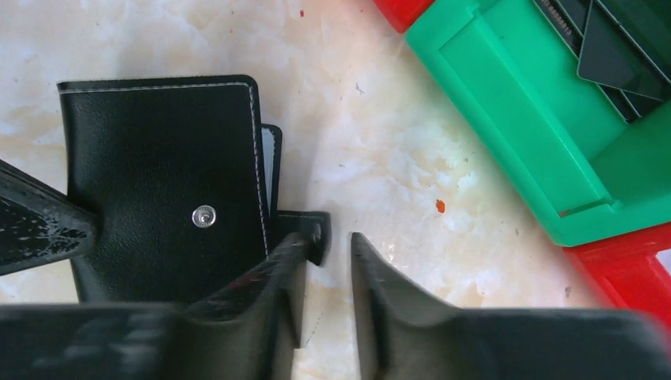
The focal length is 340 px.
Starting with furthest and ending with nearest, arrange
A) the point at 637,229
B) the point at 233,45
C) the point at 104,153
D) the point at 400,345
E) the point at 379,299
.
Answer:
the point at 233,45, the point at 637,229, the point at 104,153, the point at 379,299, the point at 400,345

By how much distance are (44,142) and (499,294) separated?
241 mm

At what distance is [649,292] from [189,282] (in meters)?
0.191

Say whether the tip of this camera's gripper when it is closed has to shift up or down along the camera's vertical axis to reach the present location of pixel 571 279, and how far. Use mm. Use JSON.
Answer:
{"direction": "down", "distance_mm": 27}

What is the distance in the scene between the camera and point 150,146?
0.115 m

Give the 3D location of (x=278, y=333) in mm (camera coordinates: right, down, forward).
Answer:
(-12, 30, 73)

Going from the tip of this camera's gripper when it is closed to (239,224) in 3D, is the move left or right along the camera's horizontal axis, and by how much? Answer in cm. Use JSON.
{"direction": "left", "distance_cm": 3.4}

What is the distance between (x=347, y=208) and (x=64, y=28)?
0.531ft

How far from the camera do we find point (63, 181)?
161 mm

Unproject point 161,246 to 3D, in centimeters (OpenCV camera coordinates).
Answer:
(-6.4, 2.0, 12.5)

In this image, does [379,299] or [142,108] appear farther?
[142,108]

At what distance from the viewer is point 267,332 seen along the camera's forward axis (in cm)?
6.2

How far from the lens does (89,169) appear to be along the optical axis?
4.34 inches

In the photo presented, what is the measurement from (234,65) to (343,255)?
0.360 ft

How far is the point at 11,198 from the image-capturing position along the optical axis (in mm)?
93

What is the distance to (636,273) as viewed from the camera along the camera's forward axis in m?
0.142

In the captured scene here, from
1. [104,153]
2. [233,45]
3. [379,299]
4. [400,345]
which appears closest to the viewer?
[400,345]

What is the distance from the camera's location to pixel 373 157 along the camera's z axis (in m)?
0.176

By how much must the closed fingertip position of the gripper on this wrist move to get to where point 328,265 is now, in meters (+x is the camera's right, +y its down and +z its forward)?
(0.000, 0.017, 0.025)

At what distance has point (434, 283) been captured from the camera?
0.587 ft

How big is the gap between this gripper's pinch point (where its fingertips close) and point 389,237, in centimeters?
4.2

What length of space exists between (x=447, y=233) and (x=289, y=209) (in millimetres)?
83

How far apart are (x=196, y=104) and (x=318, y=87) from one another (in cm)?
7.2

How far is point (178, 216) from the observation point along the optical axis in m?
0.125

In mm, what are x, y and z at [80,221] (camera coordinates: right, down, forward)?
(-82, 9, 108)

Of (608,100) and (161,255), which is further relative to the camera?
(608,100)

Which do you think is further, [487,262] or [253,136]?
[487,262]
